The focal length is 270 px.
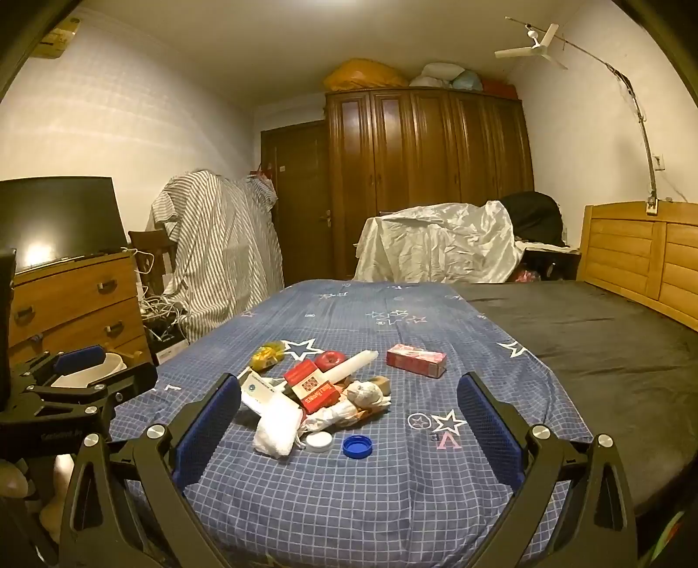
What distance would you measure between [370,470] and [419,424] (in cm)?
12.0

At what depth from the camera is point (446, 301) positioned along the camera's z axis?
104.8 centimetres

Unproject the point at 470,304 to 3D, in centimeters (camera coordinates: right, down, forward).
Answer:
(48.6, 2.5, 100.0)

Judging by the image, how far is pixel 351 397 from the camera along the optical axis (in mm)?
386

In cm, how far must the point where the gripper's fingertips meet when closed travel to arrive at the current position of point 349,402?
28.0

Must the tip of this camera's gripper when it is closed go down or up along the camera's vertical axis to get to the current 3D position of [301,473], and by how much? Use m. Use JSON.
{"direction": "down", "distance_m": 0.180}

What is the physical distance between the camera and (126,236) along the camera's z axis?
114.1 centimetres

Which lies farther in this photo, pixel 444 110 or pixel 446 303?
pixel 444 110

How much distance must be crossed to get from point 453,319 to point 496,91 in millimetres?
2440

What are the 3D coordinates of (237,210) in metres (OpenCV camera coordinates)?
(-0.836, -0.662, 1.826)

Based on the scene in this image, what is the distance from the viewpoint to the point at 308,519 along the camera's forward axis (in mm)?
210

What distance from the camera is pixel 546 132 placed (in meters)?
1.427

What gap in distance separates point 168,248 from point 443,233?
1792mm

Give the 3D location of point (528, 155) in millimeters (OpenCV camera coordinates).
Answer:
(1654, -1306, 1791)

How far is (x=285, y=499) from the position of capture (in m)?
0.237

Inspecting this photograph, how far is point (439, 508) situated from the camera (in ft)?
0.692

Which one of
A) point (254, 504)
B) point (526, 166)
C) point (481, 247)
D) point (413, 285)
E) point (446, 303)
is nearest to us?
point (254, 504)

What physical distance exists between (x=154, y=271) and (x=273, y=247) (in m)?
1.274

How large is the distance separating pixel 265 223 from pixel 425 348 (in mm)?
2067

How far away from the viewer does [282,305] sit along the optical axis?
1.027 m

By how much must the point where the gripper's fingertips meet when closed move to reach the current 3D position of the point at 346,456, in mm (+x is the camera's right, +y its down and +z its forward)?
(-3, 169, 178)

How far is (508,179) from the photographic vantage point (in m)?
1.888

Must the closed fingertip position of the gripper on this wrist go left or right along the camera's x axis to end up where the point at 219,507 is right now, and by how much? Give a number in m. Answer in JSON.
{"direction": "left", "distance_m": 0.151}

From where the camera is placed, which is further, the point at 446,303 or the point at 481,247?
the point at 481,247

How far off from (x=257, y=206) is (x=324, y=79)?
4.945 ft

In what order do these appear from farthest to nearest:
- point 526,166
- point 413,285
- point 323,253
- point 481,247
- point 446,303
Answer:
point 323,253 > point 526,166 > point 481,247 > point 413,285 > point 446,303
